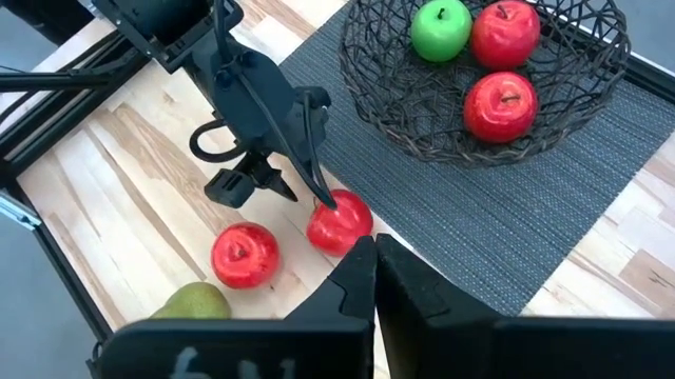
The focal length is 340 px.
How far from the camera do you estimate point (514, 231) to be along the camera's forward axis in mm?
424

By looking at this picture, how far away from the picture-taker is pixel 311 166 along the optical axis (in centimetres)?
35.7

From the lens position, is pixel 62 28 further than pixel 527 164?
Yes

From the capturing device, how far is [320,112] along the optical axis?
1.156 feet

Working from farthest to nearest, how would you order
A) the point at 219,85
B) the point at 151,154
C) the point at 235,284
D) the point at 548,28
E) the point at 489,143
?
1. the point at 151,154
2. the point at 548,28
3. the point at 489,143
4. the point at 235,284
5. the point at 219,85

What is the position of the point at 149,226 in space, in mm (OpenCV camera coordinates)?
(-287, 53, 508)

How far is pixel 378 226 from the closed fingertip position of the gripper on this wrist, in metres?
0.347

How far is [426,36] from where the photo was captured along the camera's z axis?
45.6cm

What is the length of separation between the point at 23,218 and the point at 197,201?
0.943 feet

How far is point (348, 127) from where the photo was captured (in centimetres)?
50.6

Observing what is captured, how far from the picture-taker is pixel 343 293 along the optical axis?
6.8cm

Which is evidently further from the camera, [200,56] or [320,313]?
[200,56]

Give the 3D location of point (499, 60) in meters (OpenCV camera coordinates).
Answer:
(0.205, -0.171, 0.444)

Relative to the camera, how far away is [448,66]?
0.499 m

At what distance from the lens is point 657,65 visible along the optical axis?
44.1 centimetres

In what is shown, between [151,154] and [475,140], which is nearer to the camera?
[475,140]

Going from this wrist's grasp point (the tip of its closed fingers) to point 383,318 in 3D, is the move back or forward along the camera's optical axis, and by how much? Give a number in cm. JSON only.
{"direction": "back", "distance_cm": 1.9}

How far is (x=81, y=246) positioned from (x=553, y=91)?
0.717 metres

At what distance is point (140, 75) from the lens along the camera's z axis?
24.04 inches

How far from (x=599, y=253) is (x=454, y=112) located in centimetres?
24.9

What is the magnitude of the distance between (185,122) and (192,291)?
0.288 meters

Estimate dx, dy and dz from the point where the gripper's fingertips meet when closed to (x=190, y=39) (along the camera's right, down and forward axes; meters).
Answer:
(-0.139, -0.147, 0.178)

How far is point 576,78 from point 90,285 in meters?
0.742

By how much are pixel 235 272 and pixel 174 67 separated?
223 millimetres

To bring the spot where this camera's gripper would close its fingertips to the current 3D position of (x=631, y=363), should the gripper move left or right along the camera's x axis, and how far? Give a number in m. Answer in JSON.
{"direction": "right", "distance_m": 0.019}

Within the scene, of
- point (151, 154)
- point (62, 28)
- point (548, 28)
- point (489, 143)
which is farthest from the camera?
point (62, 28)

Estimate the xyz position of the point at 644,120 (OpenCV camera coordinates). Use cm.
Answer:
(39.1, -9.2, 43.7)
